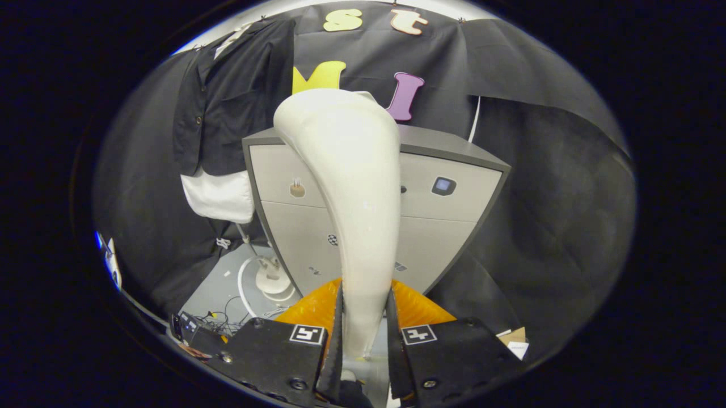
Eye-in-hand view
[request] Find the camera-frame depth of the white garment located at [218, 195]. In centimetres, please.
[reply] About 38.7 cm.
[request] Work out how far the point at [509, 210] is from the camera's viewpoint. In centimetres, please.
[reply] It's roughly 58.5 cm from the lens.
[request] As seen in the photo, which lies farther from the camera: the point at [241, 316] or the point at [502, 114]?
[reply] My answer is the point at [241, 316].
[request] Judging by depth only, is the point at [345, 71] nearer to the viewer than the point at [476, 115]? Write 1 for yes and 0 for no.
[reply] 1
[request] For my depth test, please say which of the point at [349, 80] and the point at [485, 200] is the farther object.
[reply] My answer is the point at [349, 80].
